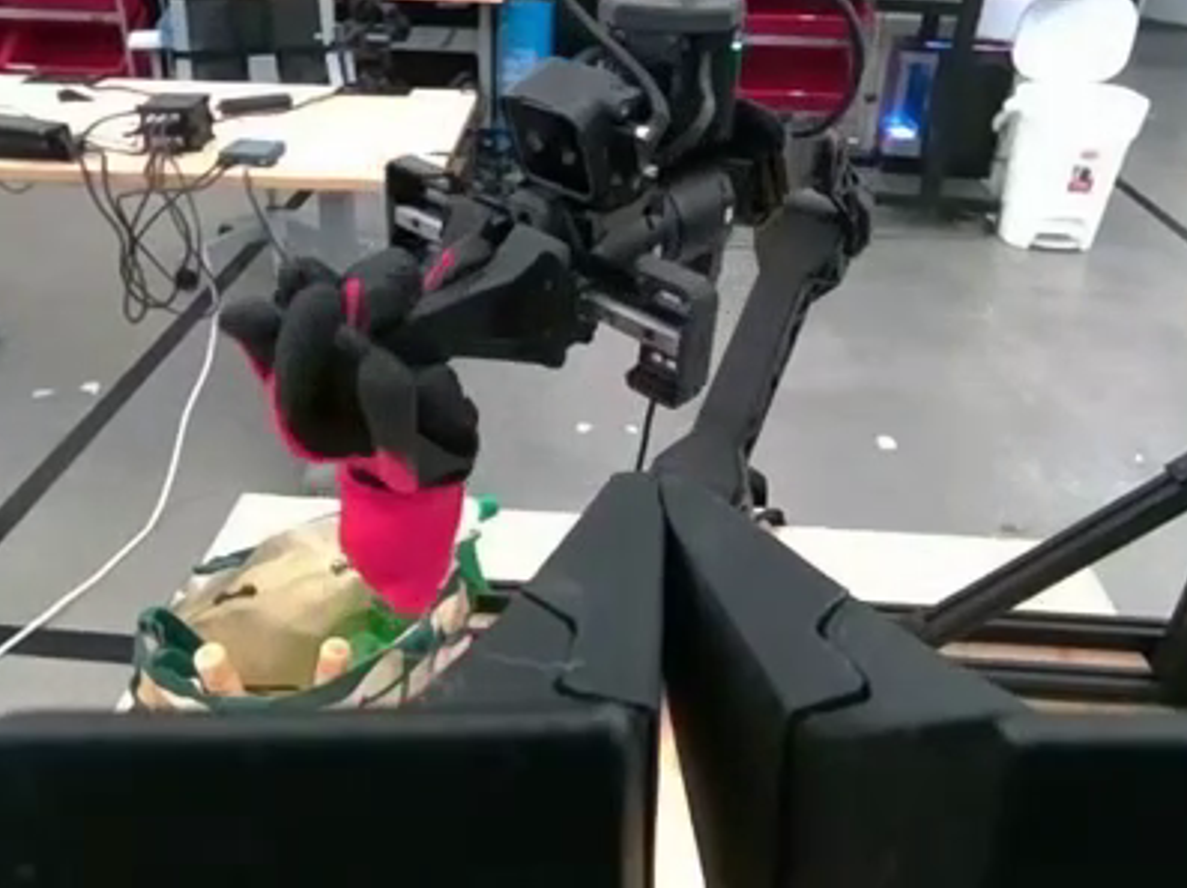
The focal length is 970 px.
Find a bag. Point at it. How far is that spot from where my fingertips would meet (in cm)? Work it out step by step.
Where the fingertips would meet: pixel (659, 527), depth ≈ 11.0 cm
Bag: pixel (279, 599), depth ≈ 58.2 cm
Forward = object depth - fingertip depth = 58.2 - 11.0 = 47.2 cm
Right of the fingertips ≈ -18.5 cm
Down from the fingertips ≈ 12.6 cm
Total distance = sqrt(forward^2 + right^2 + down^2) = sqrt(47.2^2 + (-18.5)^2 + 12.6^2) = 52.2 cm
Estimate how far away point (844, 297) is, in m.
3.29
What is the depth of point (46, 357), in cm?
280.9
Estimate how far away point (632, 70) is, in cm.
42.8
